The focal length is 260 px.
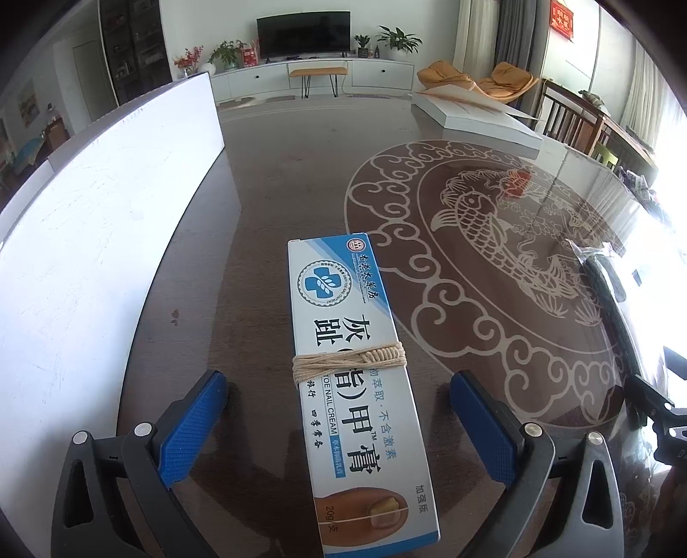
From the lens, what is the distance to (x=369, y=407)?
0.087 m

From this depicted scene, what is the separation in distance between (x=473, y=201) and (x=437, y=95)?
0.945 ft

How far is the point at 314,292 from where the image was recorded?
0.371 feet

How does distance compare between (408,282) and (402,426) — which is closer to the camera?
(402,426)

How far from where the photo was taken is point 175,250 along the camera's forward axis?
0.537 feet

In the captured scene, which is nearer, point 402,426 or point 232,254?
point 402,426

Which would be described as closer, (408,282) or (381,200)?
(408,282)

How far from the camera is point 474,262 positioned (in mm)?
156

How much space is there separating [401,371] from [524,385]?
0.261 feet

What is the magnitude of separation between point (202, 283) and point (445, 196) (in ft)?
0.638

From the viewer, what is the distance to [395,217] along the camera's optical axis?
17.8cm

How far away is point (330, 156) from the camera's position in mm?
231

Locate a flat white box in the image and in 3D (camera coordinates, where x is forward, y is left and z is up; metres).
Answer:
[476,116], at (0.290, -0.213, 0.277)

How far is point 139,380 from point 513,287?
23.3 cm

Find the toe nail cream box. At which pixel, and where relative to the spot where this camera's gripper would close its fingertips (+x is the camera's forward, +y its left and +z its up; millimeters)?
[356, 386], offset (-39, -7, 3)

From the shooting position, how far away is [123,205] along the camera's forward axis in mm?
109

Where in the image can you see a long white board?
(86, 257)

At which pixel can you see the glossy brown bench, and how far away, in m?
[266,180], 0.207 m

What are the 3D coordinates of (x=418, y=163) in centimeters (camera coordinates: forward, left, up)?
(22.5, -7.9, 13.0)

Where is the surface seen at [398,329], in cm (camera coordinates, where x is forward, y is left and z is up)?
(13.1, -3.1, -1.6)

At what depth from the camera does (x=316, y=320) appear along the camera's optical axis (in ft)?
0.347
